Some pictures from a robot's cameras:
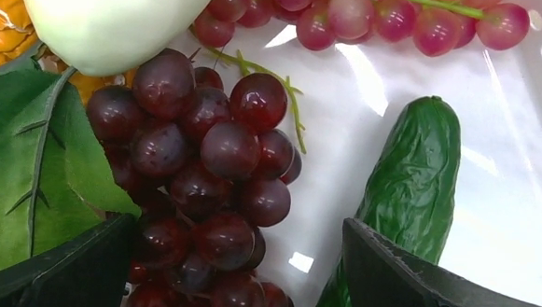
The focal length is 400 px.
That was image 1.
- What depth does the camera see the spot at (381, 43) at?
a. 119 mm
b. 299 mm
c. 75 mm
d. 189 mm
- d
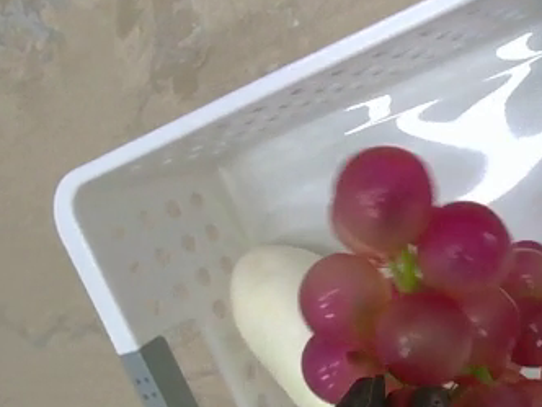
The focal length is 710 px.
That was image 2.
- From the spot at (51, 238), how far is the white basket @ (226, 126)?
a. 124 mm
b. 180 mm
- b
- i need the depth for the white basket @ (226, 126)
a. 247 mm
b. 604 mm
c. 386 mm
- a
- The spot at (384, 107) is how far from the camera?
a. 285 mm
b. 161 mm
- a
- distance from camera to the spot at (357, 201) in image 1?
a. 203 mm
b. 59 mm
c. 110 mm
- a
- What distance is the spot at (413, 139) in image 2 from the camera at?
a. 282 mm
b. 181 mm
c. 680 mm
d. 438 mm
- a
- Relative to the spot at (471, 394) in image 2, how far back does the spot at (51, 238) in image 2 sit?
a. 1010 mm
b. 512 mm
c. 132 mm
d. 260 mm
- d
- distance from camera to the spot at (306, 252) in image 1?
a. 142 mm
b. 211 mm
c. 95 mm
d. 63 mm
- b
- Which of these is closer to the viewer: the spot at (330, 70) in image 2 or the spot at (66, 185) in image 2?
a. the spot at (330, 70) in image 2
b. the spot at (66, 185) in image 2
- a
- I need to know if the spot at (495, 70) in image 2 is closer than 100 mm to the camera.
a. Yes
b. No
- b
